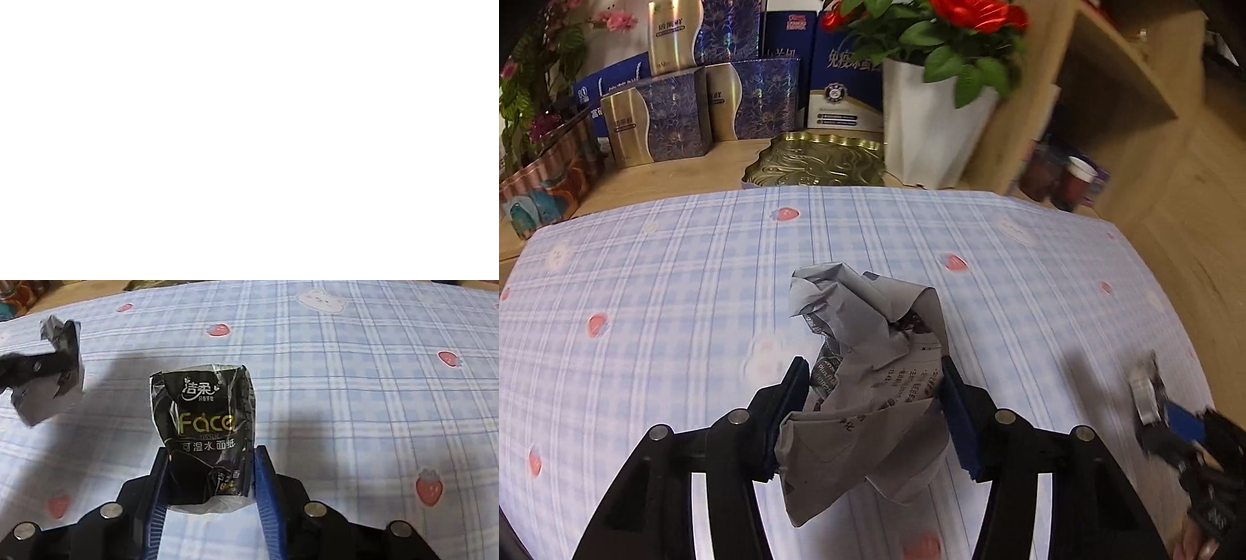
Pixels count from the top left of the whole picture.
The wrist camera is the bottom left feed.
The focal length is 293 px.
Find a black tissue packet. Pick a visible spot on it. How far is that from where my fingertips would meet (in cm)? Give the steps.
Where the fingertips would meet: pixel (214, 464), depth ≈ 12.9 cm
Black tissue packet: pixel (205, 441), depth ≈ 11.6 cm
Ahead = object depth - fingertip depth = 11.6 - 12.9 = -1.3 cm
Right of the fingertips ≈ -0.4 cm
Down from the fingertips ≈ -1.4 cm
Distance = sqrt(ahead^2 + right^2 + down^2) = sqrt((-1.3)^2 + (-0.4)^2 + (-1.4)^2) = 2.0 cm
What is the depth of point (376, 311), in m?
0.31
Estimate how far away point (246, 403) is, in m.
0.12
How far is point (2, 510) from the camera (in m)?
0.21
